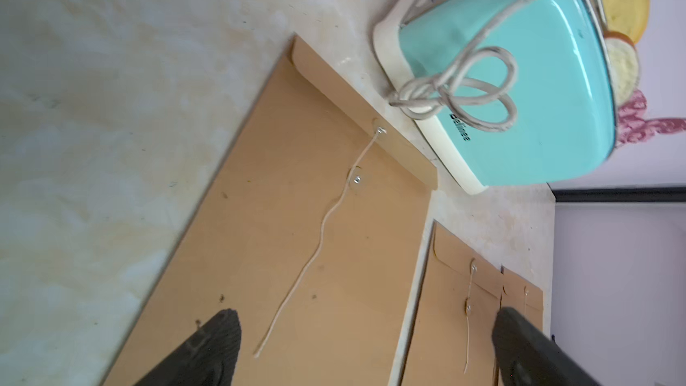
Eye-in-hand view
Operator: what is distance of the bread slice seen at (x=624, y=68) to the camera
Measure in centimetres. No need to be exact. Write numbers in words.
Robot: twenty-five centimetres
